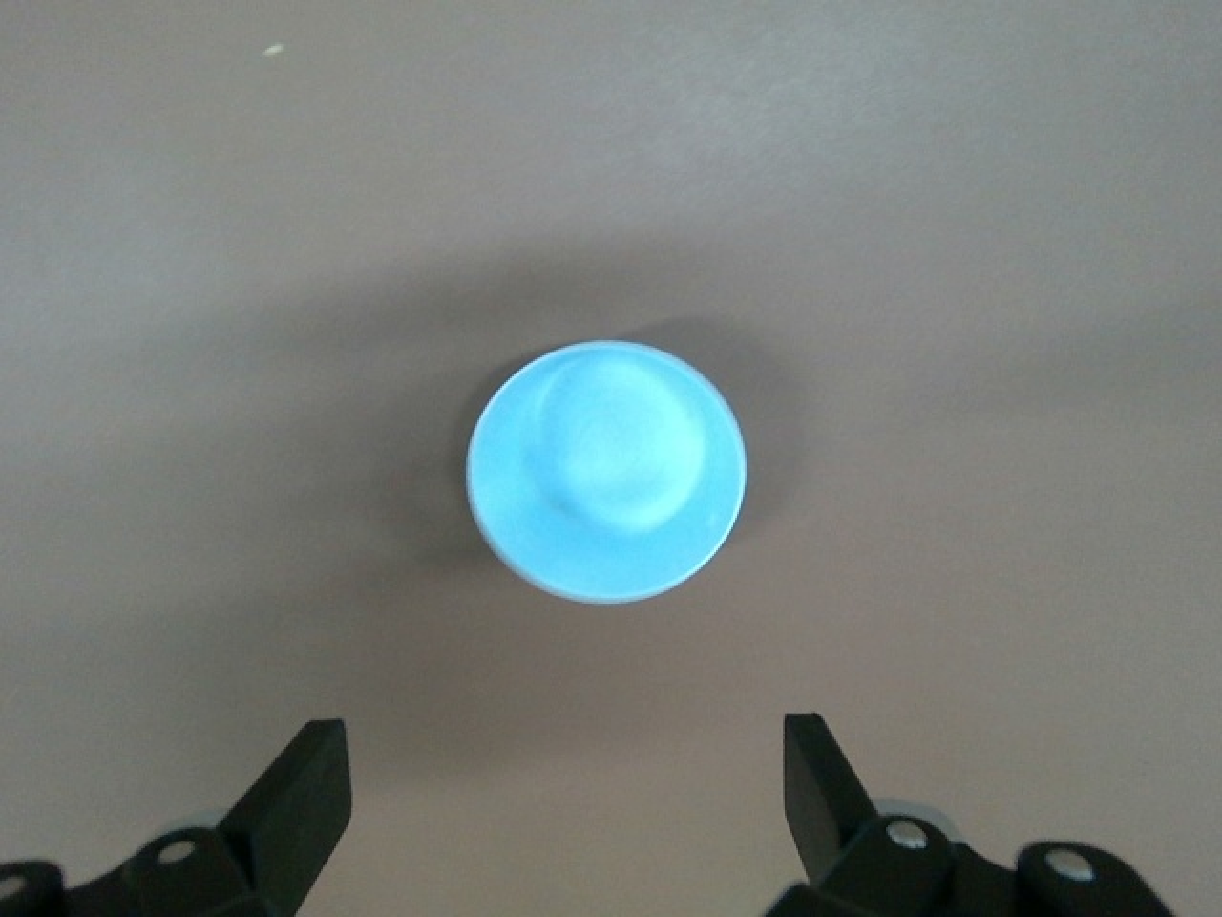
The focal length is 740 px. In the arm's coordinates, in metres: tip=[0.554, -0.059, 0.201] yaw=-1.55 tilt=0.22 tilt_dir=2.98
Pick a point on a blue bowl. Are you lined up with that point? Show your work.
Blue bowl: at (604, 457)
Spot straight below the gripper: (605, 445)
Gap right in the image ≈ -0.001 m
Gap up in the image ≈ -0.006 m
Image right, in the arm's axes = (cos(yaw), sin(yaw)) = (cos(-1.55), sin(-1.55)) = (0.021, -1.000)
Image up, in the arm's axes = (-sin(yaw), cos(yaw)) = (1.000, 0.021)
Move = gap right × image right + gap up × image up = -0.001 × (0.021, -1.000) + (-0.006) × (1.000, 0.021) = (-0.006, 0.001) m
Target = tip + move = (0.554, -0.059) + (-0.006, 0.001) = (0.548, -0.058) m
Length of the move = √((-0.006)² + 0.001²) = 0.006 m
Lined up (within 0.02 m)? 0.006 < 0.02, so yes
